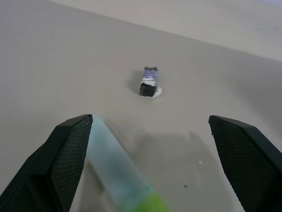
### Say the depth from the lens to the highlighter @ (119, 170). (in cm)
10.8 centimeters

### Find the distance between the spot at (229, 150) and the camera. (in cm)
8.3 centimeters

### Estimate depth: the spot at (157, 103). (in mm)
158 millimeters

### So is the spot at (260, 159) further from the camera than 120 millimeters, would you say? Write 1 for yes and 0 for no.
0

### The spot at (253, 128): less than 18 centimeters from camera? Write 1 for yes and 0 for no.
1

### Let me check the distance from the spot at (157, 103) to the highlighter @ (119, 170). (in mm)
72 millimeters

